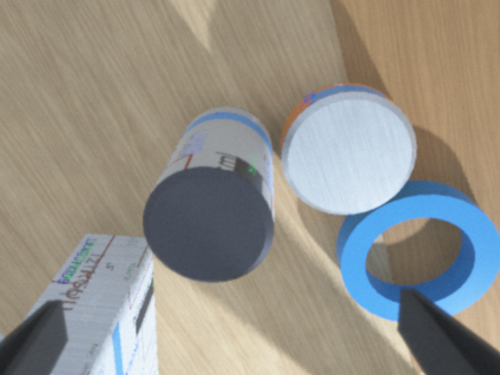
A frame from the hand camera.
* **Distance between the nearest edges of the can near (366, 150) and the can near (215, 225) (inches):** 0.2
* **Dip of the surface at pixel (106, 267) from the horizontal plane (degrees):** 90
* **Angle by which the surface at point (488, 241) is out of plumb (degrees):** 90
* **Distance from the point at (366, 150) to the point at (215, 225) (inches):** 4.8
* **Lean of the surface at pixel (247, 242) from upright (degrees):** 90
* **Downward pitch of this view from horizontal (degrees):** 65
